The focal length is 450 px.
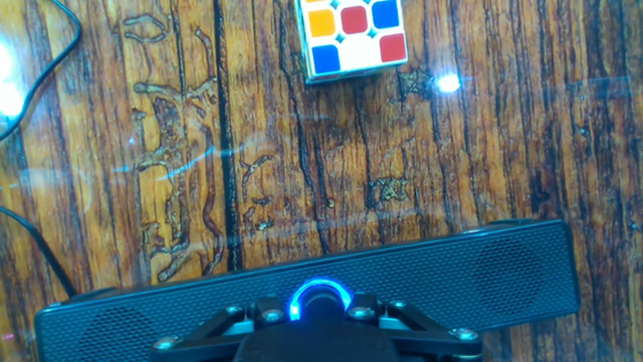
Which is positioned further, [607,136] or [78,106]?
[607,136]

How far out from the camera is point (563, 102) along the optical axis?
33.0 cm

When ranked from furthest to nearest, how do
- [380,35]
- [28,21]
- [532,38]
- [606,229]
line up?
[606,229], [532,38], [28,21], [380,35]

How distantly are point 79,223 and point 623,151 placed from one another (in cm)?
39.0

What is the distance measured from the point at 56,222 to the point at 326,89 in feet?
0.657

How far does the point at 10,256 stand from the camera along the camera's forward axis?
0.989ft

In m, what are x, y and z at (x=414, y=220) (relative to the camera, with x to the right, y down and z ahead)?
(0.065, 0.032, 0.328)

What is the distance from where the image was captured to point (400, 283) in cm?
27.2

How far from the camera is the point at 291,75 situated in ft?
1.010

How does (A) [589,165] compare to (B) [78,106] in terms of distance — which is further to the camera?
(A) [589,165]

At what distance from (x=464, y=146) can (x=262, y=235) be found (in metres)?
0.157

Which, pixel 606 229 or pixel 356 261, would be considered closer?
pixel 356 261

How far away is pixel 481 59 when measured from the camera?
0.320 m

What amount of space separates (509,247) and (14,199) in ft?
1.042

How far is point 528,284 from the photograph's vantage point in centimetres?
27.7

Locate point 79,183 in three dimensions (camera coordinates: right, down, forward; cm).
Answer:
(-16.2, 0.4, 30.1)

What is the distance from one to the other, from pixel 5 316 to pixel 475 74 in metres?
0.361

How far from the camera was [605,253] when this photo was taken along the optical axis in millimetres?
347

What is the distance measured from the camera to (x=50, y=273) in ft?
1.002

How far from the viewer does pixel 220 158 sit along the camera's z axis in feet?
1.014

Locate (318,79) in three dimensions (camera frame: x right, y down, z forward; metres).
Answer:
(-0.003, -0.060, 0.281)

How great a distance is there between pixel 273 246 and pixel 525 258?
6.46 inches

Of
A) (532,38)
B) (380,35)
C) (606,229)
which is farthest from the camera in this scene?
(606,229)
